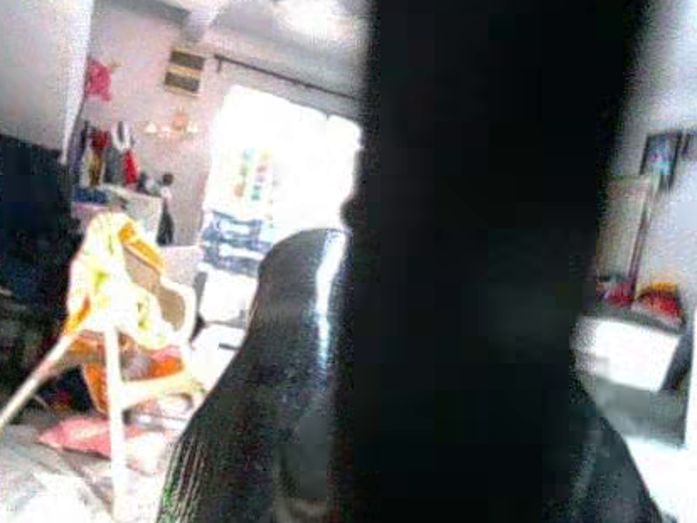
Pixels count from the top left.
What depth does the camera see pixel (362, 175) at? Answer in m. No need to be exact. Format: JSON
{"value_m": 0.06}
depth from camera for pixel (325, 433)
Answer in m. No need to be exact. Format: JSON
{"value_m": 0.06}
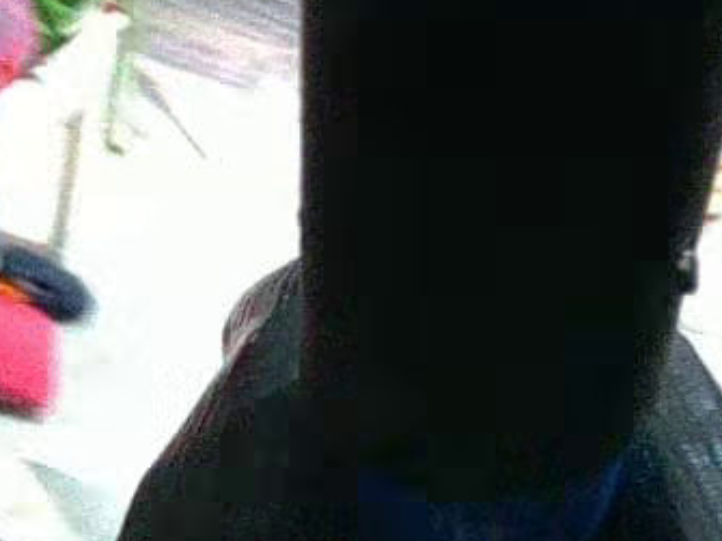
What depth does the camera see pixel (649, 533) at? Answer in m. No need to be exact. Format: JSON
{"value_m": 0.06}
depth from camera for pixel (279, 509)
Answer in m. No need to be exact. Format: JSON
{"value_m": 0.06}
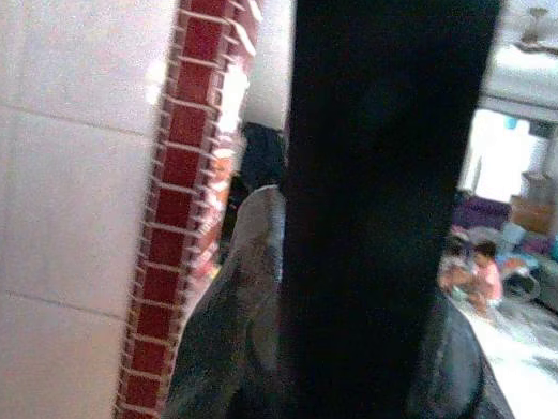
What depth does the camera see pixel (189, 219) at? Answer in m. No need to be exact. Format: JSON
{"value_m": 0.54}
depth from camera for pixel (163, 176)
Answer in m. No need to be exact. Format: JSON
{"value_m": 0.53}
